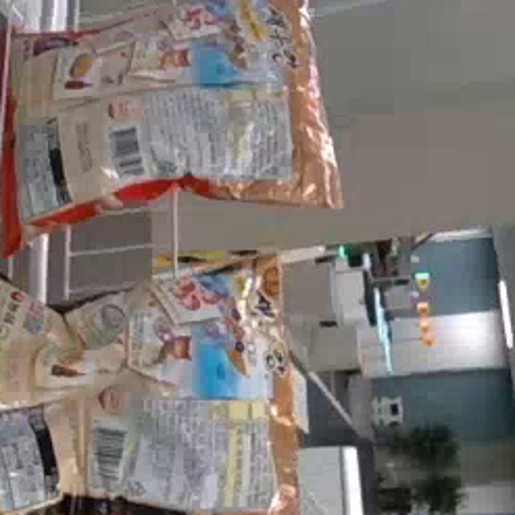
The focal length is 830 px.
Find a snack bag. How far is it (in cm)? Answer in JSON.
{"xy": [197, 96], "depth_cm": 49.4}
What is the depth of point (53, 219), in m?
0.491
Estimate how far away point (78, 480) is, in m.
0.439
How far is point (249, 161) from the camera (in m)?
0.486
